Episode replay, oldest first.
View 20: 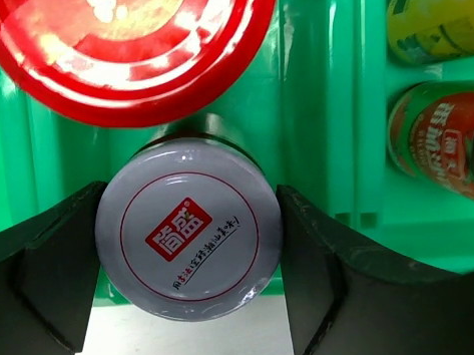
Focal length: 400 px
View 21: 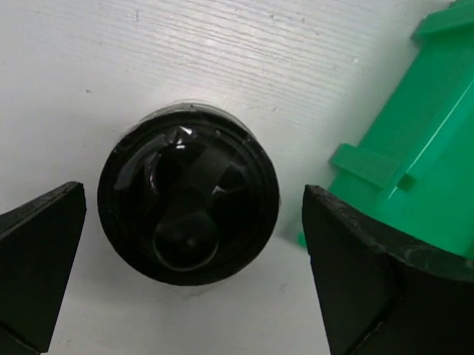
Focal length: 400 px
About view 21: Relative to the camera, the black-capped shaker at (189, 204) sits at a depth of 4.4 inches.
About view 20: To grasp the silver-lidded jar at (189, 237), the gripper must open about 2.3 inches.
